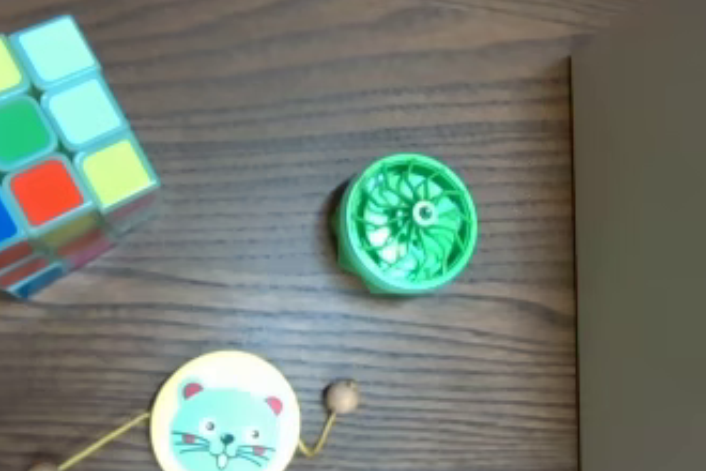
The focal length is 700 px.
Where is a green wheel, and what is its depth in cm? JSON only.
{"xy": [405, 221], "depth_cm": 25.3}
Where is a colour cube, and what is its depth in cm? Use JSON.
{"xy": [31, 170], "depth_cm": 18.7}
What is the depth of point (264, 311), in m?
0.256
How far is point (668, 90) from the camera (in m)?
0.245
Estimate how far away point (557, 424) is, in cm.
28.2
